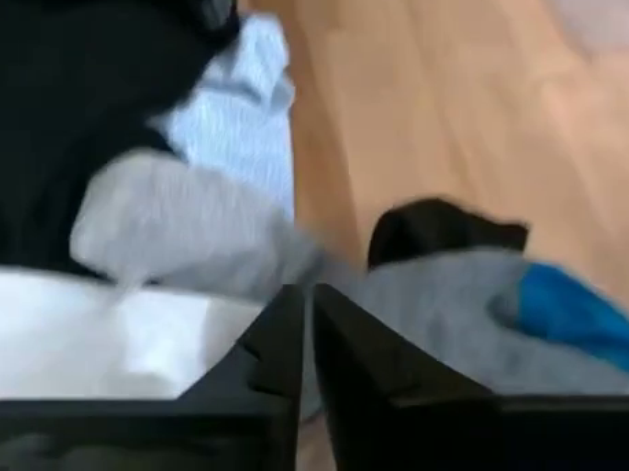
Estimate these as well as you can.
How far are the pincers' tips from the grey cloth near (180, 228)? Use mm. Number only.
83

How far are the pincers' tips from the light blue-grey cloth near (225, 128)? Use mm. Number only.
158

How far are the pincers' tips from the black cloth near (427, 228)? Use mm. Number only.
104

